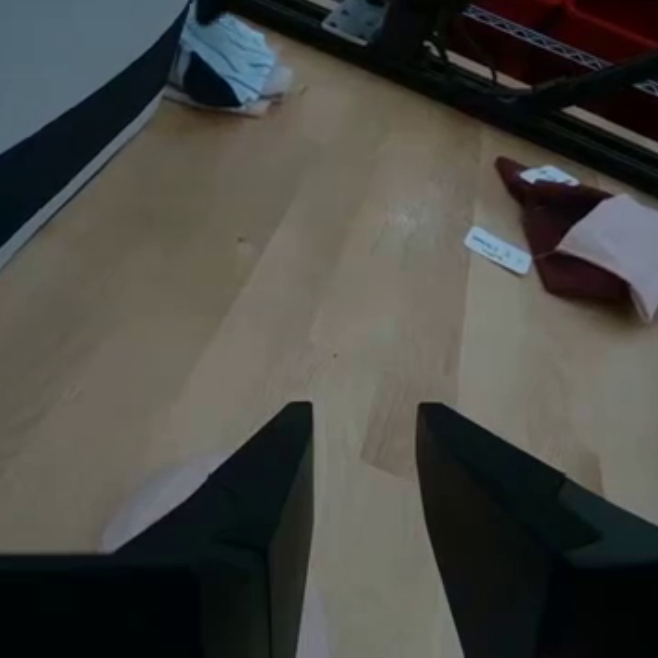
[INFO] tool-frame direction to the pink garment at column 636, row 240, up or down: Down.
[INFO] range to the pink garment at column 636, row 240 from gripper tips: 0.408 meters.
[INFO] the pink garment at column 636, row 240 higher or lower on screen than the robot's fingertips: Higher.
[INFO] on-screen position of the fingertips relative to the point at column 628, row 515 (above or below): Above.
